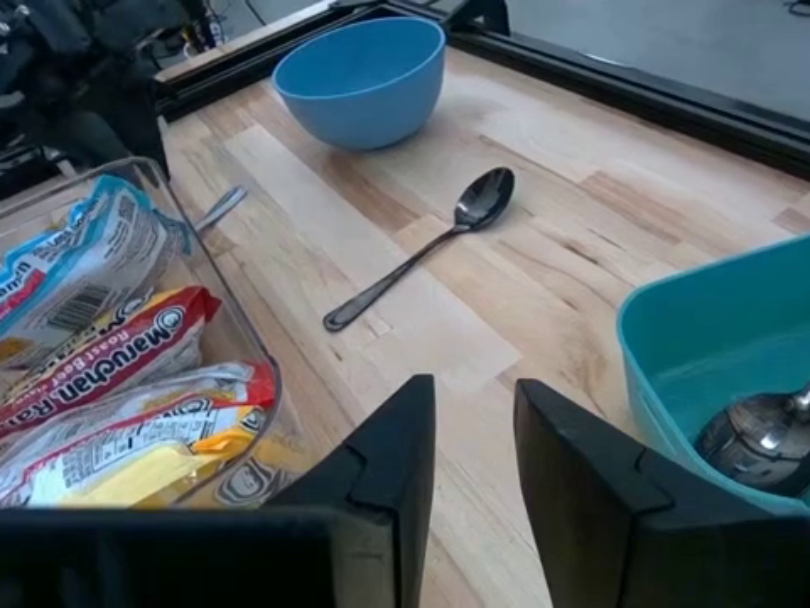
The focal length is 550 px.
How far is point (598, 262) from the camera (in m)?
0.34
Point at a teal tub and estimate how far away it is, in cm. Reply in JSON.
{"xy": [731, 330], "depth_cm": 26.8}
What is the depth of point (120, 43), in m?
0.33
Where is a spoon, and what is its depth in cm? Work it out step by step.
Position in the image: (486, 195)
Edges: (340, 330), (513, 174)
Span in pixels = √((513 − 340)² + (330 − 174)²) = 233 px
Real span ≈ 16.3 cm
Depth = focal length × real span / span in pixels = 550 × 16.3 / 233 = 38.5 cm
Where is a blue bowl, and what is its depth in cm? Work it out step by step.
Position in the image: (385, 90)
Edges: (287, 106), (442, 67)
Span in pixels = √((442 − 287)² + (106 − 67)²) = 160 px
Real span ≈ 12.8 cm
Depth = focal length × real span / span in pixels = 550 × 12.8 / 160 = 44.0 cm
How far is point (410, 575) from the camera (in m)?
0.07
